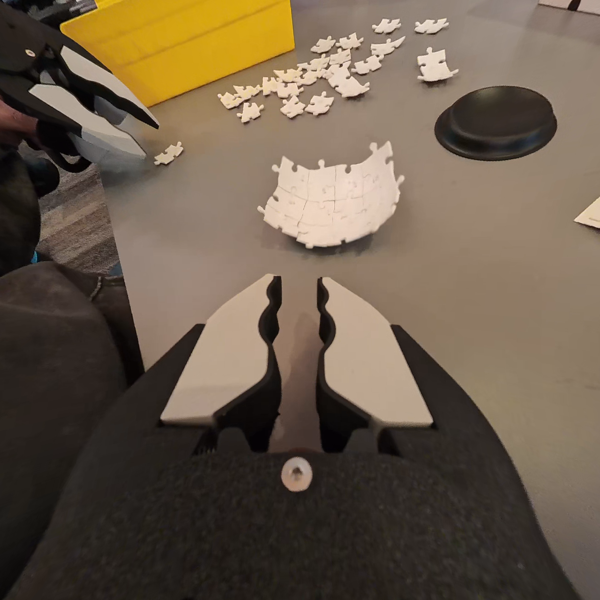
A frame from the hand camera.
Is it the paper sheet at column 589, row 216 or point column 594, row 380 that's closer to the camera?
Point column 594, row 380, it seems.

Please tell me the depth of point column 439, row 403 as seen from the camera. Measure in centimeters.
Around 6.7 cm.

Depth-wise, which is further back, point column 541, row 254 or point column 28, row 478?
Point column 541, row 254, by depth.

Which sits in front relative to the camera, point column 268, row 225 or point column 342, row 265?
That's point column 342, row 265.

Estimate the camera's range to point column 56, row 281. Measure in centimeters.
Somewhere near 21.6 cm.

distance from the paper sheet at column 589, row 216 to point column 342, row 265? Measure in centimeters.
approx 16.8 cm

